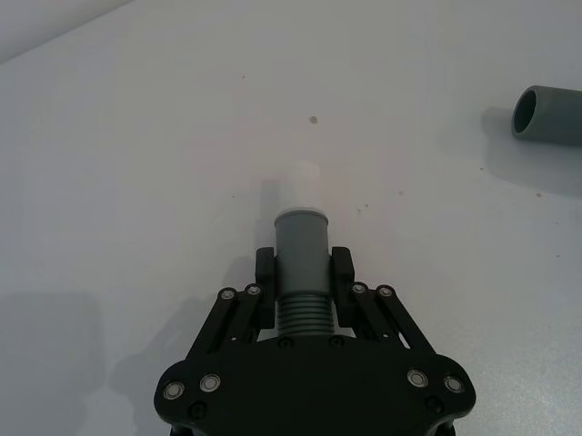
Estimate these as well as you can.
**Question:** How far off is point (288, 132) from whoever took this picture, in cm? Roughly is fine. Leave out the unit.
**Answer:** 23

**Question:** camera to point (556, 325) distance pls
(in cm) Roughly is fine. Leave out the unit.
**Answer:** 18

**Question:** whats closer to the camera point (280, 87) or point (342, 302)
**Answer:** point (342, 302)

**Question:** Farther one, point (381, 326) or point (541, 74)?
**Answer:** point (541, 74)

